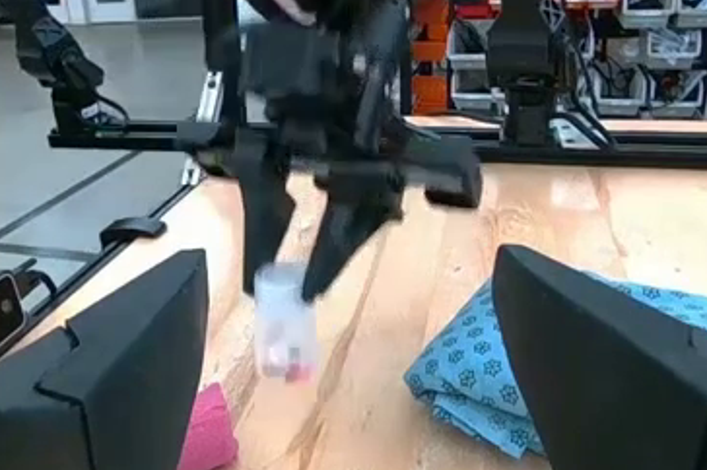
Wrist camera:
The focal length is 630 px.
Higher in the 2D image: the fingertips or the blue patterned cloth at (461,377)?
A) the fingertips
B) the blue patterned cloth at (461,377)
A)
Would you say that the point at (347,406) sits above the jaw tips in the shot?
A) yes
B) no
B)
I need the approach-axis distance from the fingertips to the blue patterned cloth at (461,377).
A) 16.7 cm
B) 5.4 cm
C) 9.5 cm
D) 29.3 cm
A)
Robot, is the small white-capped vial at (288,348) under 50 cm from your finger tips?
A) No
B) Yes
B)
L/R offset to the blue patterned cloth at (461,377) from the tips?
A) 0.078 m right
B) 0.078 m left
A)
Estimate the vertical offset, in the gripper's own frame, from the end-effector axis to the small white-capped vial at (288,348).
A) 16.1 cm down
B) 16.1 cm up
A)
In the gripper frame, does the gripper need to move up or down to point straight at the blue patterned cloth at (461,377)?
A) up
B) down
B)
